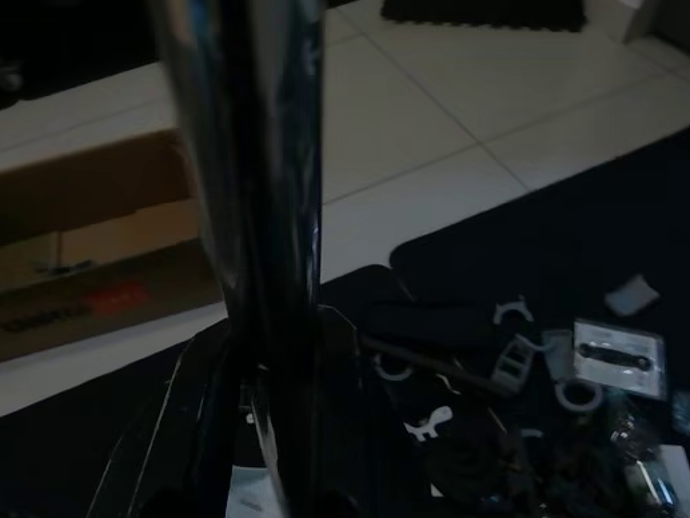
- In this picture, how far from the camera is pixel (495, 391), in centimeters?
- 74.5 cm
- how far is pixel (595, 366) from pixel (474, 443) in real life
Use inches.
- 8.5 in
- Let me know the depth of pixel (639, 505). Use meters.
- 0.647 m
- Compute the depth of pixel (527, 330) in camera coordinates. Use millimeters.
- 829 mm
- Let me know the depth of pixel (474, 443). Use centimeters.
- 71.6 cm
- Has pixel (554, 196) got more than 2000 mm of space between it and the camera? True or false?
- False
